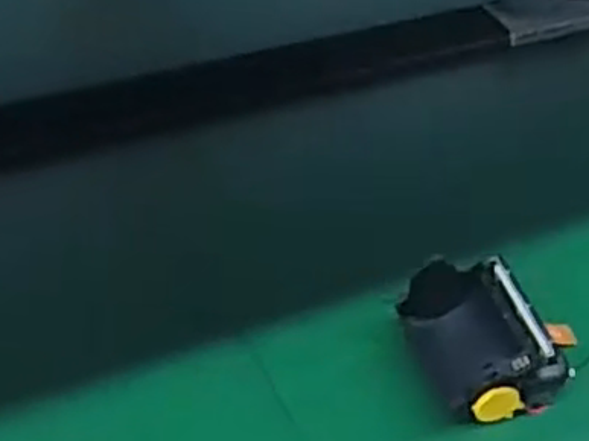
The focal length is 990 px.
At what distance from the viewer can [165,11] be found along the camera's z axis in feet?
2.525

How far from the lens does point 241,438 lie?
417mm

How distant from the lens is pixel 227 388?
0.430m

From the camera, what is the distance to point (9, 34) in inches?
29.43

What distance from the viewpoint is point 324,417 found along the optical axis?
1.367 feet

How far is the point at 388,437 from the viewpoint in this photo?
15.96 inches

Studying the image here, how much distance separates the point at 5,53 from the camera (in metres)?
0.755

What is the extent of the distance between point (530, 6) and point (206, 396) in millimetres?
366

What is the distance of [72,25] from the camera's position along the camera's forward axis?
76.0cm

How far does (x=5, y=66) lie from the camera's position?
758 millimetres

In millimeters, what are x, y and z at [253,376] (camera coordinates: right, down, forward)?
(-17, 68, 433)

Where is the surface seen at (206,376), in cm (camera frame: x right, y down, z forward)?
(-3.7, 6.8, 43.5)

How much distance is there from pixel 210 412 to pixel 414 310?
3.98 inches

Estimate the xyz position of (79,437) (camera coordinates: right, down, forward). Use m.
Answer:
(-0.087, 0.090, 0.422)
